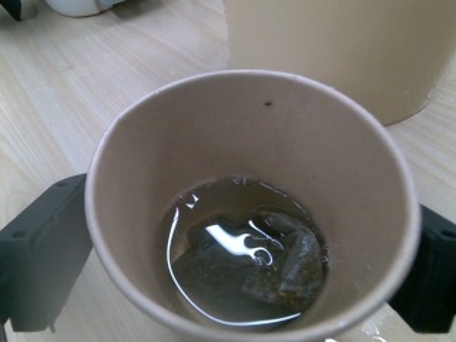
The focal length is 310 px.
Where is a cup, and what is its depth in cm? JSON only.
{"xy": [262, 124], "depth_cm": 10.3}
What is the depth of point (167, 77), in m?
0.23
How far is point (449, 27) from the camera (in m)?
0.13
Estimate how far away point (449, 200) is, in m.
0.15
